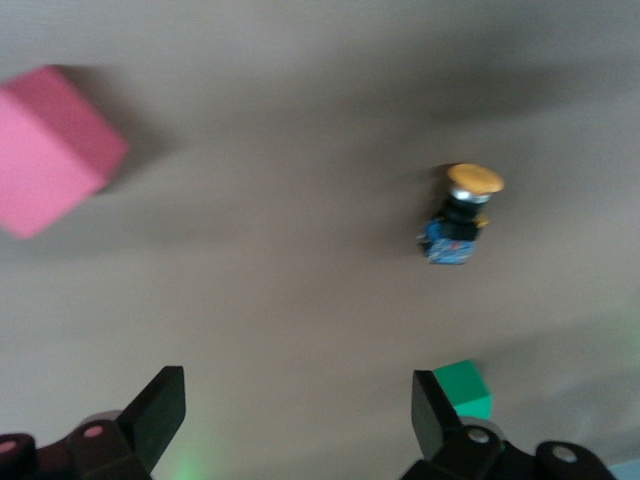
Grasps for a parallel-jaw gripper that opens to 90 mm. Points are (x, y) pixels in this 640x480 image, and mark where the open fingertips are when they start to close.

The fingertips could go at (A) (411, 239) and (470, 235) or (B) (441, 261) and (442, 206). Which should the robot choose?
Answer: A

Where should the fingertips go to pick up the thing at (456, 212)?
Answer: [[425, 209], [487, 214]]

